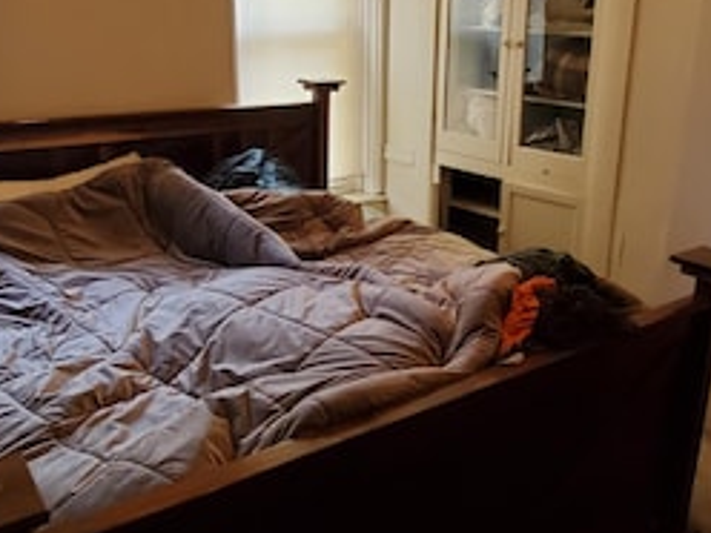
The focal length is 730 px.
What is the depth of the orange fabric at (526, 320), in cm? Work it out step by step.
Edge pixels: (542, 275), (501, 358)
Physical span ~ 20.0 cm
Span in the image = sqrt((542 - 501)**2 + (358 - 275)**2) = 93 px
Distance from the camera = focal length * physical span / span in the image = 730 * 20.0 / 93 = 157.0 cm
